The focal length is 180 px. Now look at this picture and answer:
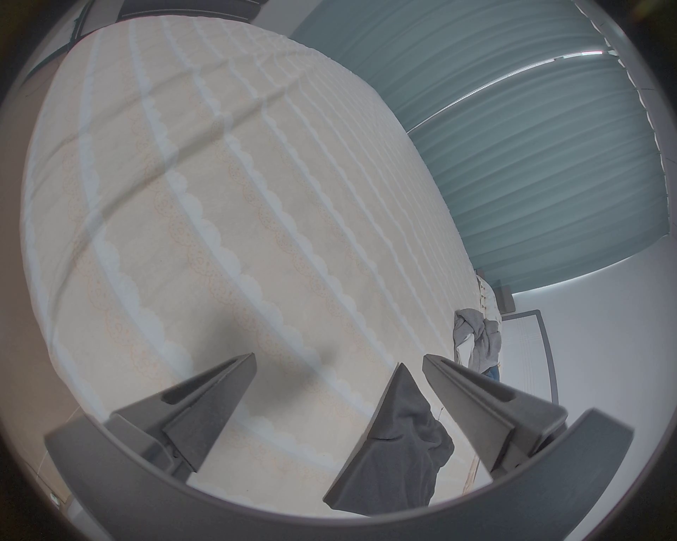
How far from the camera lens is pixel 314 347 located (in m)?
0.170

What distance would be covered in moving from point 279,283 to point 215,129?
0.601ft

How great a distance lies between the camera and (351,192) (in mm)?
283

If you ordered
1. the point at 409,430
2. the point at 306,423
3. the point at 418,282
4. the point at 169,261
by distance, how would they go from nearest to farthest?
1. the point at 169,261
2. the point at 306,423
3. the point at 409,430
4. the point at 418,282

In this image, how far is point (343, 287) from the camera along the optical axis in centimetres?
21.9

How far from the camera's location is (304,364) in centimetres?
15.7

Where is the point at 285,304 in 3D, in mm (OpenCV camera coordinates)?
(-48, 30, 162)

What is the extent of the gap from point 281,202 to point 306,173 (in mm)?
70

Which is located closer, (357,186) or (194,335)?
(194,335)

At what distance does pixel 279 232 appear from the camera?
0.582 feet

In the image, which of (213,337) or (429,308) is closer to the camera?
(213,337)

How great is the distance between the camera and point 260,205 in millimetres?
169

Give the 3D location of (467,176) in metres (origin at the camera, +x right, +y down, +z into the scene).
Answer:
(0.984, -0.716, 1.116)

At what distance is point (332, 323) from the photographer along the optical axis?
193mm

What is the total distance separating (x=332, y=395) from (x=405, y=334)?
17.1cm

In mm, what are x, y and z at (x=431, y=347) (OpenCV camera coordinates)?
(199, 164, 347)

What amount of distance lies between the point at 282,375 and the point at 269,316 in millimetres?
53

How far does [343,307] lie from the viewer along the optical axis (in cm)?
21.0

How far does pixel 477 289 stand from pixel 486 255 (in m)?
0.563

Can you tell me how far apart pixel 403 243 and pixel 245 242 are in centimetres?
30.5

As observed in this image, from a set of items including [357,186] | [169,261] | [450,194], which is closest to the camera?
[169,261]

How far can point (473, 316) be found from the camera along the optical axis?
0.504 metres

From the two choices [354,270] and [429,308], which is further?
[429,308]
